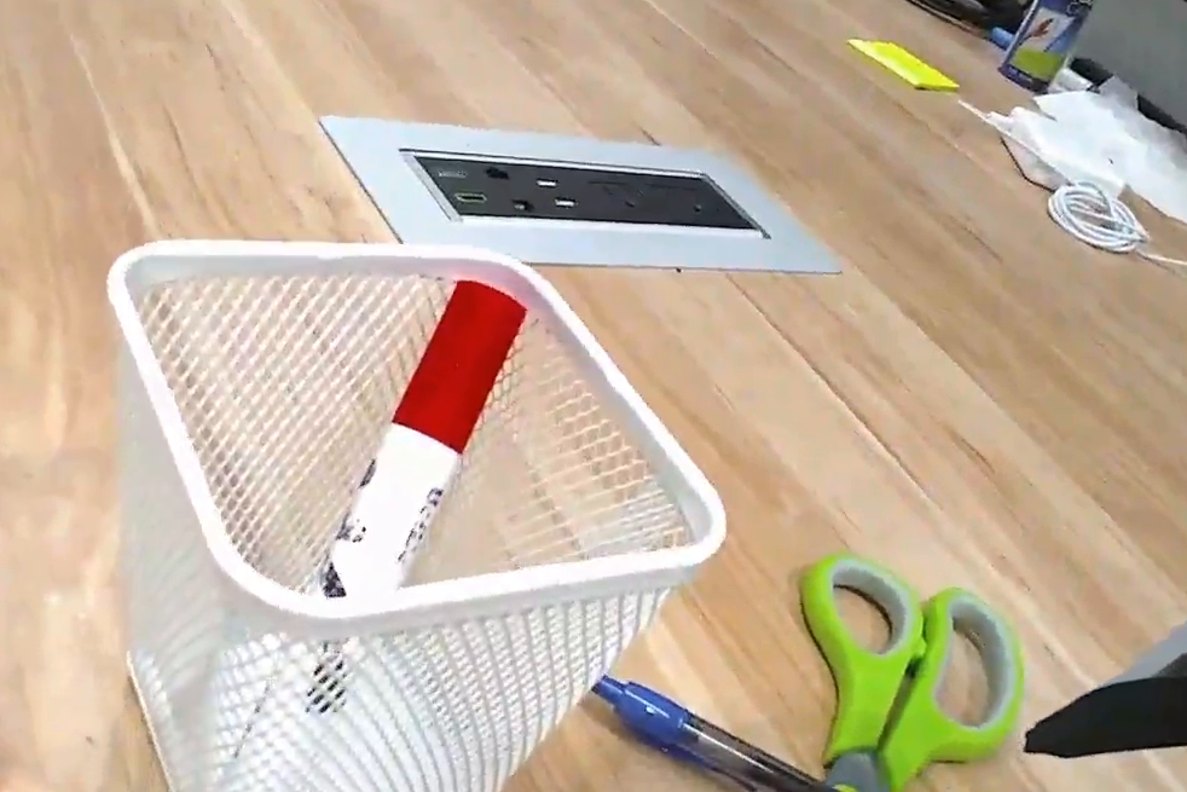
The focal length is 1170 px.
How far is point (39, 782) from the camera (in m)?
0.26
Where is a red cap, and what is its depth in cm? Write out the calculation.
Location: (453, 377)
Edge pixels: (426, 436), (494, 288)
Size in the image = sqrt((494 - 426)^2 + (436 - 288)^2) = 163 px
Actual size ≈ 3.5 cm
Depth = focal length * actual size / size in the image = 1170 * 3.5 / 163 = 25.1 cm
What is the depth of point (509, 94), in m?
0.64
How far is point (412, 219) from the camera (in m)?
0.49
